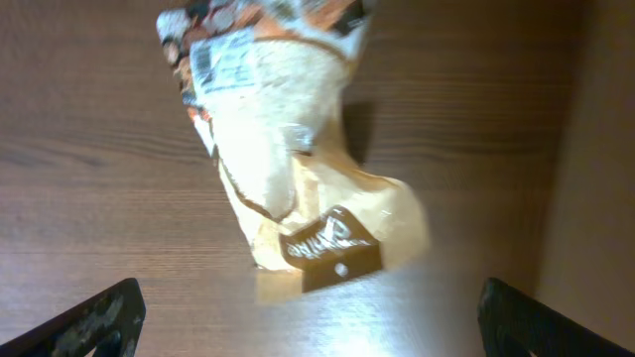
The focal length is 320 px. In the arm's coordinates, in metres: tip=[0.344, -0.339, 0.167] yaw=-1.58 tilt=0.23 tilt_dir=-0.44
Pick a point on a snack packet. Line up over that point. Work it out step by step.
Snack packet: at (263, 54)
Where the gripper would land: (297, 190)
Gap right in the picture ≈ -0.021 m
Gap up in the picture ≈ 0.087 m
Picture right, in the arm's axes = (cos(yaw), sin(yaw)) = (cos(-1.58), sin(-1.58)) = (-0.009, -1.000)
Picture up, in the arm's axes = (-sin(yaw), cos(yaw)) = (1.000, -0.009)
Move = gap right × picture right + gap up × picture up = -0.021 × (-0.009, -1.000) + 0.087 × (1.000, -0.009) = (0.087, 0.020) m
Target = tip + move = (0.344, -0.339) + (0.087, 0.020) = (0.431, -0.319) m
Length of the move = √(0.087² + 0.020²) = 0.089 m
Already lined up (within 0.02 m)? 0.089 ≥ 0.02, so no
